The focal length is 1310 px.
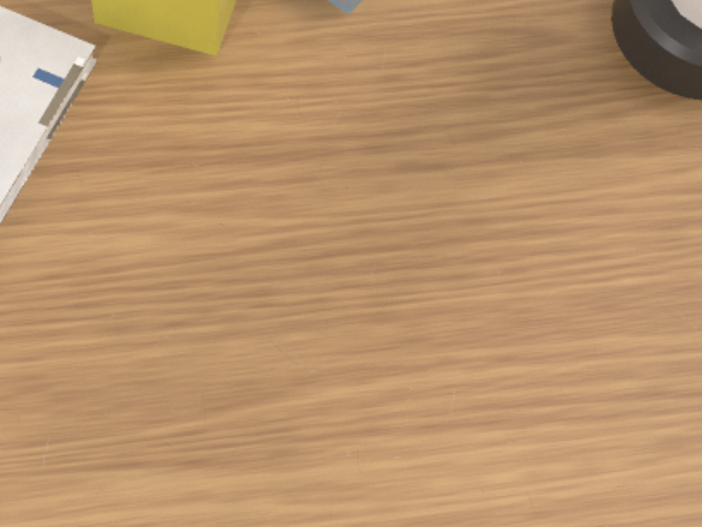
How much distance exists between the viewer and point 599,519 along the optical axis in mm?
560

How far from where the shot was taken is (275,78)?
2.077 feet

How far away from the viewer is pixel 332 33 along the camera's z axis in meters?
0.647

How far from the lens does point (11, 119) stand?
0.595 metres

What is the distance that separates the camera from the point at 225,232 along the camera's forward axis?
0.597 metres

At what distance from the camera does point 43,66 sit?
1.994 ft

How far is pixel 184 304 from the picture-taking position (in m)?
0.580

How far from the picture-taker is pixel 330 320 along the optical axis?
0.585 m
